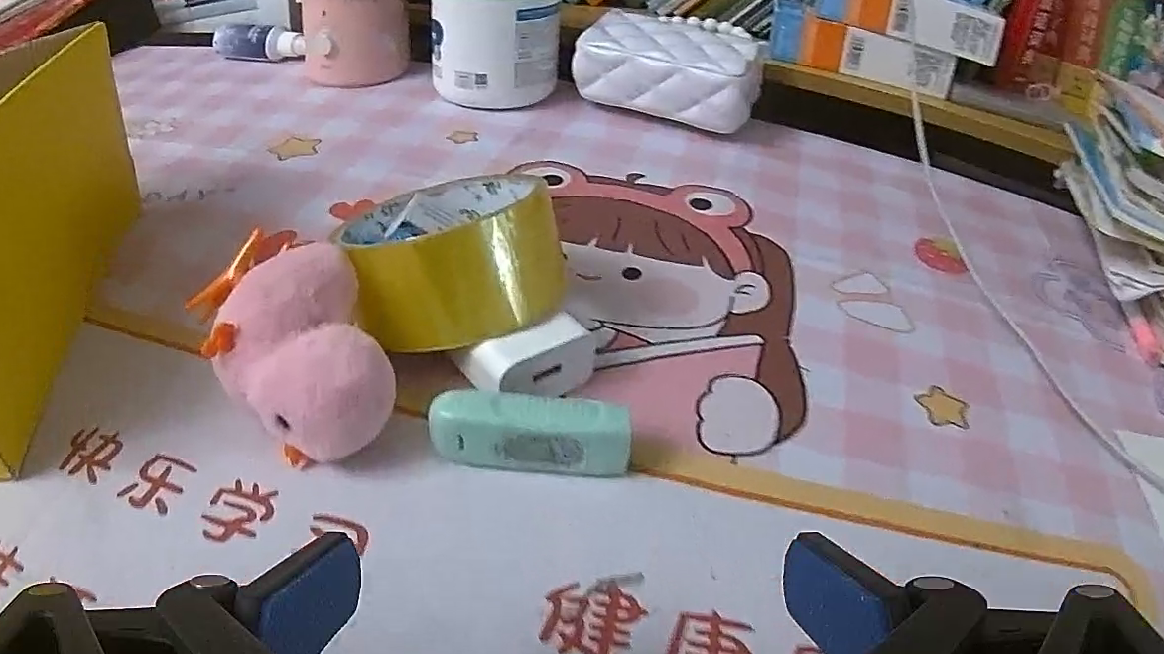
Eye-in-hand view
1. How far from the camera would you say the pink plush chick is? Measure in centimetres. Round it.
about 24 centimeters
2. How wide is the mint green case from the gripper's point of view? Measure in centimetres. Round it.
about 3 centimeters
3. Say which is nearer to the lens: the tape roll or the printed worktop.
the printed worktop
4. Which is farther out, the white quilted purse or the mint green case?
the white quilted purse
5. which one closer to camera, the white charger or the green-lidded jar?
the white charger
